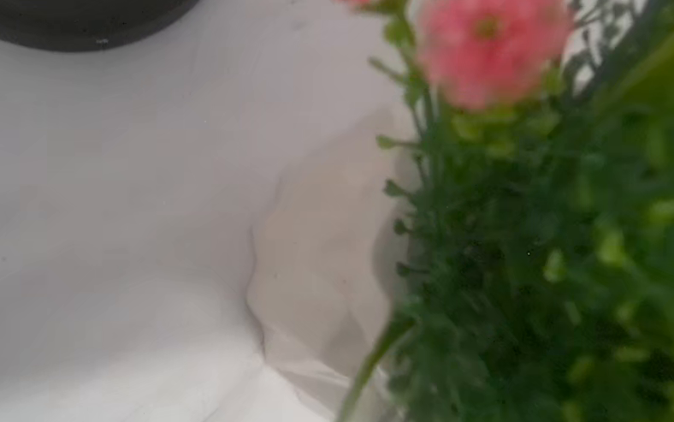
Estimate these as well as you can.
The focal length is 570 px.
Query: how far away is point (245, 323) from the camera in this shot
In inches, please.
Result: 6.9
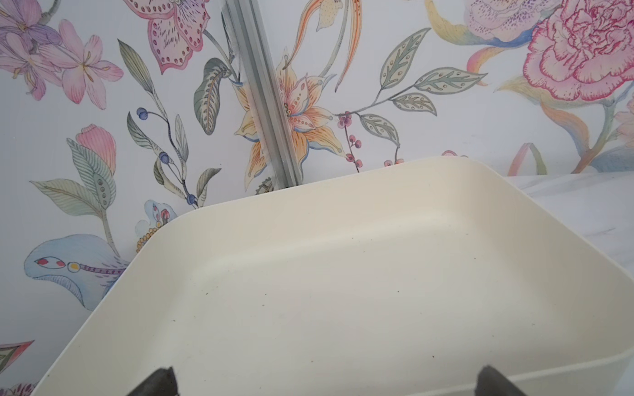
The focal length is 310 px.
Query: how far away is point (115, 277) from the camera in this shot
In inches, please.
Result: 12.0
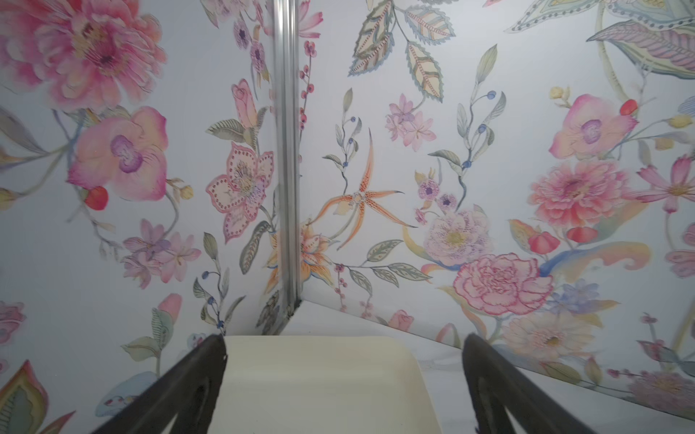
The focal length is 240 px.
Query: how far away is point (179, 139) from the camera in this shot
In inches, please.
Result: 12.0
